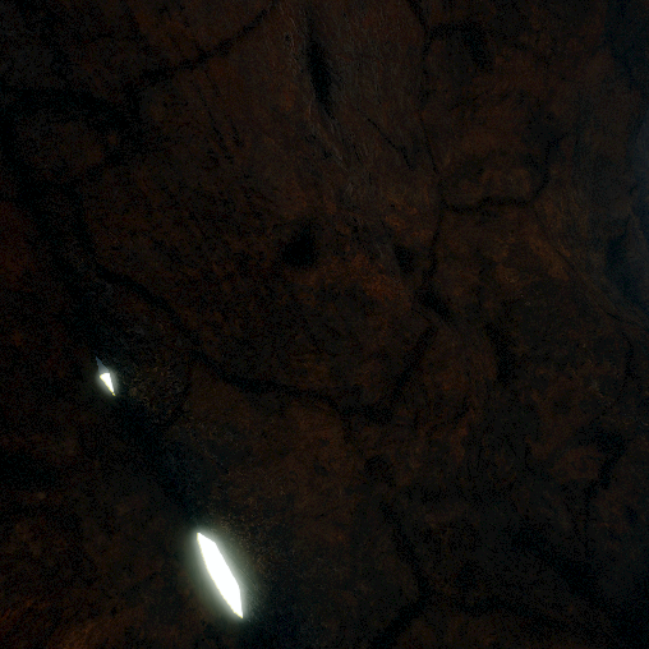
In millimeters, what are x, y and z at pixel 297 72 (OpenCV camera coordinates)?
(-149, -1387, 2285)

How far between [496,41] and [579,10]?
0.74m

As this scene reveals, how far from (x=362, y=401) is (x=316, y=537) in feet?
2.42

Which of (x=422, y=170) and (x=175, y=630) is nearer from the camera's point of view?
(x=175, y=630)

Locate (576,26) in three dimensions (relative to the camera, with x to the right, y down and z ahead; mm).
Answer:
(2143, -2527, 3459)

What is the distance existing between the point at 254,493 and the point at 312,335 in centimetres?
88

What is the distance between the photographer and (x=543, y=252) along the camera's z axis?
368 cm

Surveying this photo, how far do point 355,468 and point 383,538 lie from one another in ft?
1.26

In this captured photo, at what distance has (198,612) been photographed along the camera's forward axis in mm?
1783

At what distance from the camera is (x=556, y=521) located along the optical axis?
9.61 ft

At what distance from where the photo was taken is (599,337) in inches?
143

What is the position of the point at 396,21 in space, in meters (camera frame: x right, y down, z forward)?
(0.49, -2.04, 2.78)

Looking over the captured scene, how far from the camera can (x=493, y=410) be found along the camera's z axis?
10.1ft

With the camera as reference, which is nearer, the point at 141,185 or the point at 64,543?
the point at 64,543

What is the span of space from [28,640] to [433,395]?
2116mm

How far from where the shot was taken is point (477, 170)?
3.71m

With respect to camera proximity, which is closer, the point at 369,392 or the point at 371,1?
the point at 369,392

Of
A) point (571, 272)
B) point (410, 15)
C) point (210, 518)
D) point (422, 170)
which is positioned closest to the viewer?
point (210, 518)

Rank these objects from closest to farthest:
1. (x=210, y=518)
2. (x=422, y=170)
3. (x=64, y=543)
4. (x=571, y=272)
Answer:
(x=64, y=543)
(x=210, y=518)
(x=422, y=170)
(x=571, y=272)

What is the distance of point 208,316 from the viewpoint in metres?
2.06

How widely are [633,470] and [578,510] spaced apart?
763mm

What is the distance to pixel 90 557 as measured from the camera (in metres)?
1.53

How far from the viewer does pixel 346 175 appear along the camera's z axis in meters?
2.60
